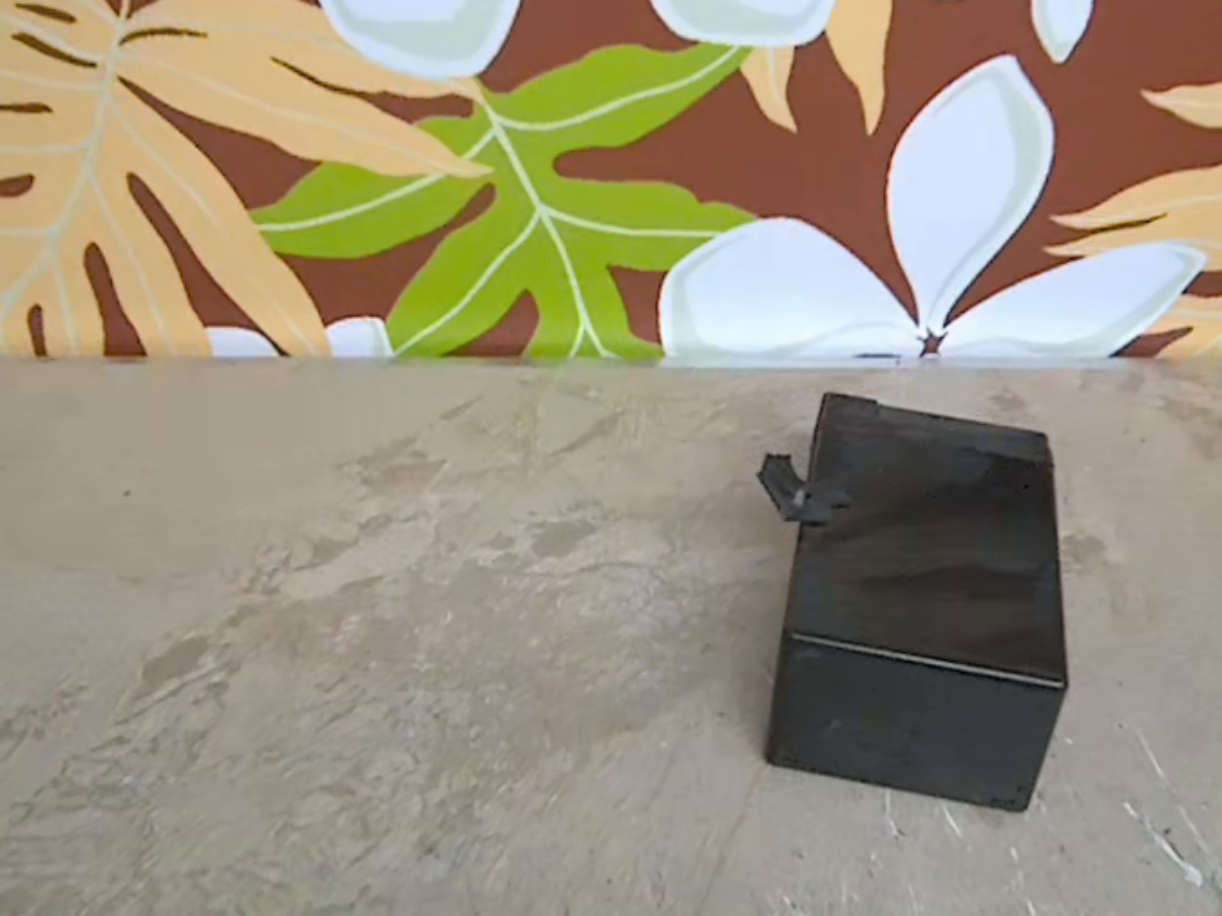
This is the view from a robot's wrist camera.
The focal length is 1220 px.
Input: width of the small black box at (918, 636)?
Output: 7.0 centimetres
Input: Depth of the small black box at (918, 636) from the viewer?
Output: 29.2 centimetres
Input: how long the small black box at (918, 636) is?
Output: 10.3 centimetres
